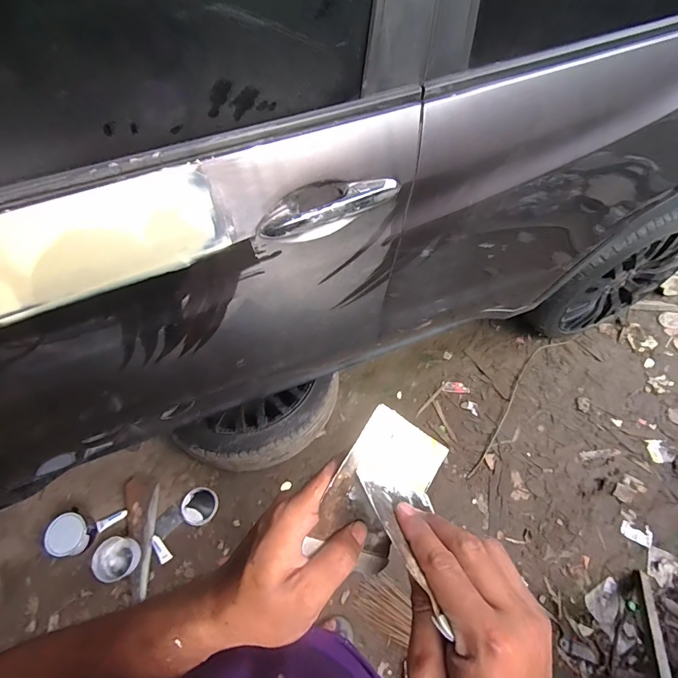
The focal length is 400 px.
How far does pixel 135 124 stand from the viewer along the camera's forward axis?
57.3 centimetres

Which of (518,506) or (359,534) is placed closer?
(359,534)

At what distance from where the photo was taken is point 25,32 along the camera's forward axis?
644mm

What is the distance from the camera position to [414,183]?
28.42 inches

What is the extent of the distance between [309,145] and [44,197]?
39.2 centimetres

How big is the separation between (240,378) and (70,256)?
20.71 inches

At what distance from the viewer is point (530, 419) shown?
1611 mm

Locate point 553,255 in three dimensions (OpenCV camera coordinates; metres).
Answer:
(0.635, -0.247, 1.192)

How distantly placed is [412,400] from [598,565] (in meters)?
0.802

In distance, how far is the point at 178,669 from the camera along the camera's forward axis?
0.279m

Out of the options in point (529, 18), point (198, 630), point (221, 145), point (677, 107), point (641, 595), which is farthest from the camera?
point (641, 595)

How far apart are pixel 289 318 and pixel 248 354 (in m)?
0.161

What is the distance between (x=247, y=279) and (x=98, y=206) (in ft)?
0.815

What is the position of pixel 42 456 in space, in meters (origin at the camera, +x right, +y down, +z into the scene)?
(-0.744, 0.296, 1.010)

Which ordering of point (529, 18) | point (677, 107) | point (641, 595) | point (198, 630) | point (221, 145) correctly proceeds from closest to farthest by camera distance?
point (198, 630), point (221, 145), point (529, 18), point (677, 107), point (641, 595)

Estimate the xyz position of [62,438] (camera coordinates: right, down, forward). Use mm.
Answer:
(-687, 247, 999)

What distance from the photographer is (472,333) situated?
1.821 metres

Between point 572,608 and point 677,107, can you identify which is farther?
point 572,608

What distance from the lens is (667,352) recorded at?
1731 mm

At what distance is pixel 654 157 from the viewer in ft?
3.214

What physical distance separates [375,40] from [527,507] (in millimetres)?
1463

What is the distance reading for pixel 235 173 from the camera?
618 mm
